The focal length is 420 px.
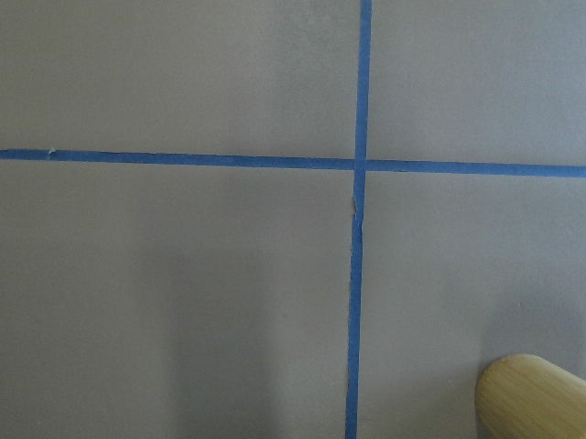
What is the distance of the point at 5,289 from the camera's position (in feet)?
1.268

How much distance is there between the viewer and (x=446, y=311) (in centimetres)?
37.5

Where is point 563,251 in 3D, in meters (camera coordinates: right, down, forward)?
(0.239, 0.030, 0.375)

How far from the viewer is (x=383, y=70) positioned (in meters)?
0.387

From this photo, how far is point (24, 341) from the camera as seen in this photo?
384 millimetres

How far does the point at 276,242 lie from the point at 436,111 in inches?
7.37

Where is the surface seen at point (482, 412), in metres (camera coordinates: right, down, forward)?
(0.158, 0.163, 0.353)

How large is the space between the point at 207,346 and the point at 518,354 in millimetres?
275

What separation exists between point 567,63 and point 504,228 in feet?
0.529

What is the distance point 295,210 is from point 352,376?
15.5cm

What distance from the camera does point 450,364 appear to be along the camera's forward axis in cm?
37.2

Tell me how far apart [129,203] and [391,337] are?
265 millimetres

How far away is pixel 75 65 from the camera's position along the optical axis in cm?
39.5

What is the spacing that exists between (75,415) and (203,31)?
0.369 metres

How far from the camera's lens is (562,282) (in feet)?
1.225

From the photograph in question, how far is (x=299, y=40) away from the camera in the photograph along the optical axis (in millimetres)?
390

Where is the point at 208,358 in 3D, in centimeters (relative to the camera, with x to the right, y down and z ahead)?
(-7.7, 12.5, 37.9)

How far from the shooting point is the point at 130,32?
0.395 metres
